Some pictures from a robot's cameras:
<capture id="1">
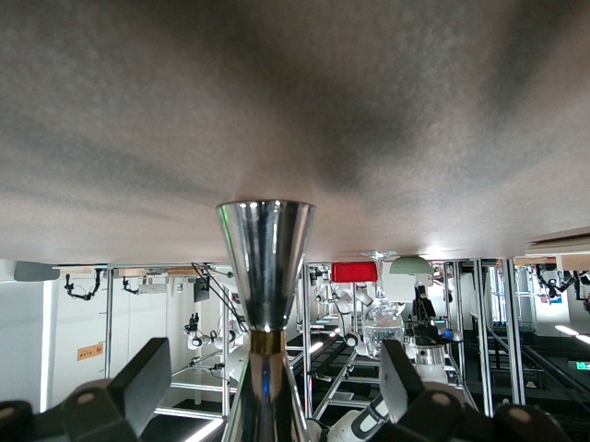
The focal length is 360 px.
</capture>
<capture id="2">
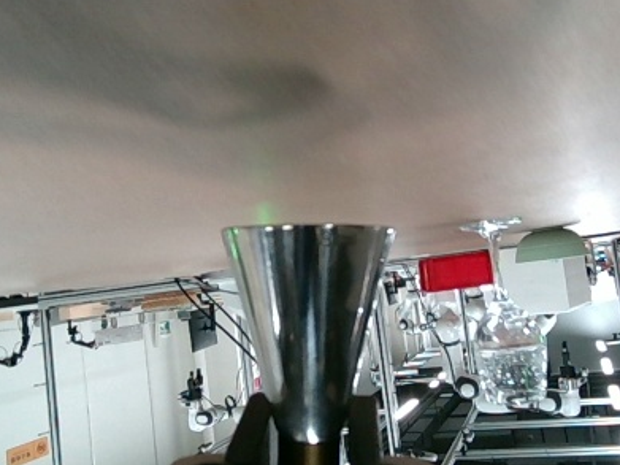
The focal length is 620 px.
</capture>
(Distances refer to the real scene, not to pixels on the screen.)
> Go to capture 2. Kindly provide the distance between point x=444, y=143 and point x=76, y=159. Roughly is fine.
About 11cm.
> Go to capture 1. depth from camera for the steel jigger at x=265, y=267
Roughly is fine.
About 13cm.
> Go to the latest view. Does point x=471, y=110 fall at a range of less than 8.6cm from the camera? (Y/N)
N.
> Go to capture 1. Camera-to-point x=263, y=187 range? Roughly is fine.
About 11cm.
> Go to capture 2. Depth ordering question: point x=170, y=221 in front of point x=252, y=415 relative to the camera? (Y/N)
N.
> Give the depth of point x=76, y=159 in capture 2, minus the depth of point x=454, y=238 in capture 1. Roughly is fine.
-20cm.
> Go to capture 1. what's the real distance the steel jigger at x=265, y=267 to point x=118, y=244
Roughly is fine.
About 26cm.
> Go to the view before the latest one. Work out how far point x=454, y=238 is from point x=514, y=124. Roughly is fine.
About 34cm.
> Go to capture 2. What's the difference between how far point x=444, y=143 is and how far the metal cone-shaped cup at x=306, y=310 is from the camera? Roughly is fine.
About 7cm.
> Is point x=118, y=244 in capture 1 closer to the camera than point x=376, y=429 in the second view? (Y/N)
N.
